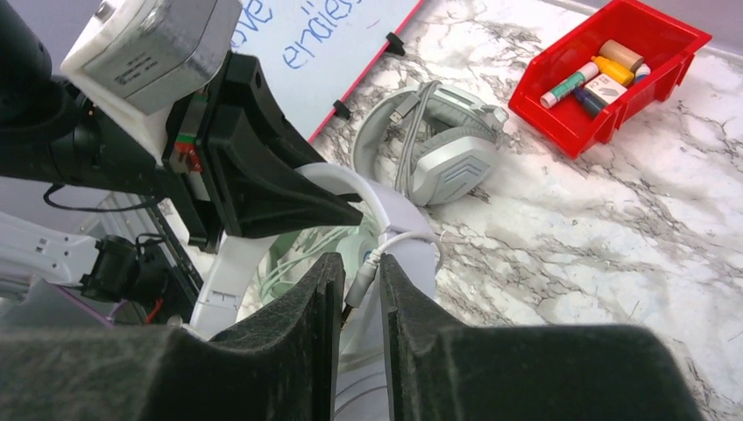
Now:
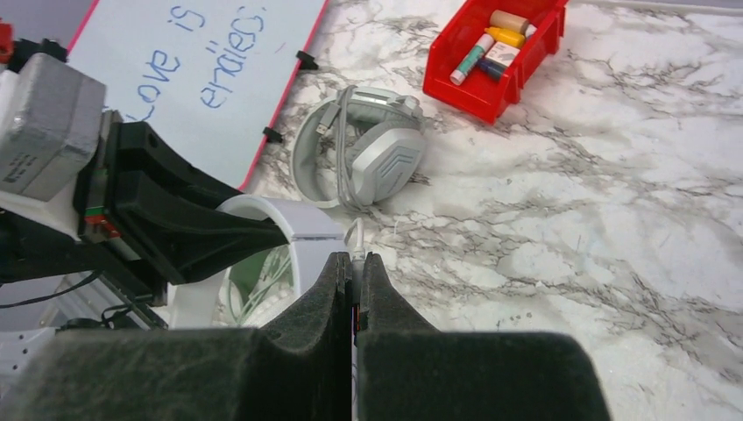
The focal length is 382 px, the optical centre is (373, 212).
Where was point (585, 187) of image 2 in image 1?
[659, 252]
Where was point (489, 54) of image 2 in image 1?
[589, 85]
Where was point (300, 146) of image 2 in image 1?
[368, 129]
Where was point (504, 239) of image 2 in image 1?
[553, 280]
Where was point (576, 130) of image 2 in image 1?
[664, 188]
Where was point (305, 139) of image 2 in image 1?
[374, 122]
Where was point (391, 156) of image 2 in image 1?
[460, 163]
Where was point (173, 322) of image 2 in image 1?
[214, 270]
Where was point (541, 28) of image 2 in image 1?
[659, 71]
